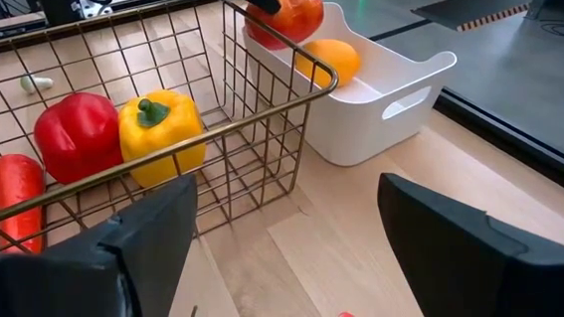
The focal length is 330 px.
### Would shifting the gripper to the left, as the camera sees it, shrink its sideways misalignment with the yellow pepper at <160, 119>?
(a) no
(b) yes
b

### Is the claim 'the yellow pepper at <160, 119> is not on the left side of the photo' correct?
(a) yes
(b) no
b

### Swinging the camera right or left: which one points it more at the red pepper at <76, 132>?
(a) right
(b) left
b

